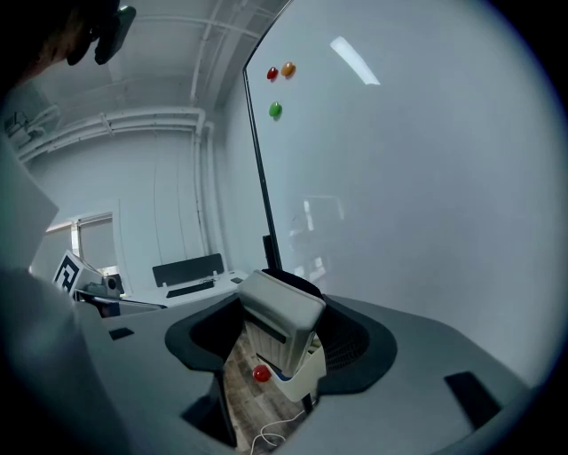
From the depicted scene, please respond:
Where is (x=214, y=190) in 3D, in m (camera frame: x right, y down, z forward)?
(-0.885, -0.502, 1.639)

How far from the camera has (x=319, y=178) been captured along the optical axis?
6.20 inches

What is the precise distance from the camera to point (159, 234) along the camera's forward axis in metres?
1.254

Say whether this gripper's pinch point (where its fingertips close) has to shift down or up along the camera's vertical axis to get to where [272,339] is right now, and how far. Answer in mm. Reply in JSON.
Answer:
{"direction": "down", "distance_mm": 21}

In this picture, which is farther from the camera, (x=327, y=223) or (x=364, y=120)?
(x=327, y=223)

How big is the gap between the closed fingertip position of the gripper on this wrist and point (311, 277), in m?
0.107

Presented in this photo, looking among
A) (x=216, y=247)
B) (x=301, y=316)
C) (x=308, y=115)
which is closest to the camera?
(x=301, y=316)

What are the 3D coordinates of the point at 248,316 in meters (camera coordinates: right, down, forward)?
(-0.022, 0.060, 0.080)

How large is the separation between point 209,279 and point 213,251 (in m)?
0.384

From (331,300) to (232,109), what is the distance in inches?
88.26

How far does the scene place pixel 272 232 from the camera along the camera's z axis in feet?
0.887

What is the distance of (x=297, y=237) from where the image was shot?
21.0 centimetres

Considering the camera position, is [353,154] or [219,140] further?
[219,140]

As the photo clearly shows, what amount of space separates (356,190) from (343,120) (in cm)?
8.0

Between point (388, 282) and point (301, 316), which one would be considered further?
point (388, 282)

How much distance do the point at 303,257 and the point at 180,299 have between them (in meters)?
1.215

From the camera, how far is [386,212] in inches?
3.97

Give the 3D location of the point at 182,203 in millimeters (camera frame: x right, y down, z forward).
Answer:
(-1228, -316, 1437)

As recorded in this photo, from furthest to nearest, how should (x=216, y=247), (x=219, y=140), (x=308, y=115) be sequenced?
(x=219, y=140), (x=216, y=247), (x=308, y=115)

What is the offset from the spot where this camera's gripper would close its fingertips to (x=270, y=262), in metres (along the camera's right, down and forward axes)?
(-0.016, 0.021, 0.178)

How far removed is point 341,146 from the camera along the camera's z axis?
124mm

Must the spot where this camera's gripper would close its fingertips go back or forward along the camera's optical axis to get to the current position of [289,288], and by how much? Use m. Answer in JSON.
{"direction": "back", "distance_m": 0.030}

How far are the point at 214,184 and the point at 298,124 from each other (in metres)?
1.810

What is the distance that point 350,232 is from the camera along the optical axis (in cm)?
13.5

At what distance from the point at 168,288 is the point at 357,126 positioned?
1764mm

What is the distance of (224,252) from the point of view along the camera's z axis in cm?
163.2

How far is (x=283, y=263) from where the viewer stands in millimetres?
258
